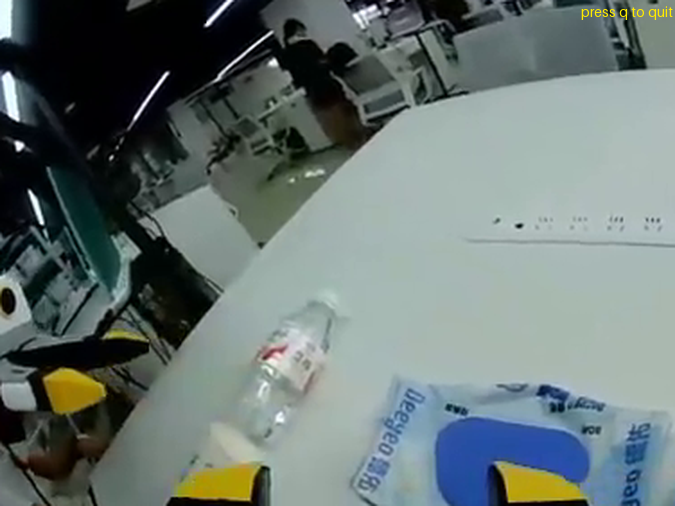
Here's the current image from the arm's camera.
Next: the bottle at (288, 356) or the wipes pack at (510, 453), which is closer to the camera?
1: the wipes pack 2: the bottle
1
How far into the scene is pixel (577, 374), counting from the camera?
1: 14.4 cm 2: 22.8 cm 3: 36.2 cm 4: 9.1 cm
2
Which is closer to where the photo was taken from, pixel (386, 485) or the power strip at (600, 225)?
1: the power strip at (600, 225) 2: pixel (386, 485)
2
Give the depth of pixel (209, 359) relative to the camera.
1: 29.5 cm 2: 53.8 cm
2
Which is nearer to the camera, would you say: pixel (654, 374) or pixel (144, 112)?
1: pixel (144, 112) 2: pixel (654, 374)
2
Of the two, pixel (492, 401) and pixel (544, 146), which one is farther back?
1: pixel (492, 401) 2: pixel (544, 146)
2
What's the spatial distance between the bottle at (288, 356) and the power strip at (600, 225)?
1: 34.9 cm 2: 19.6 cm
1
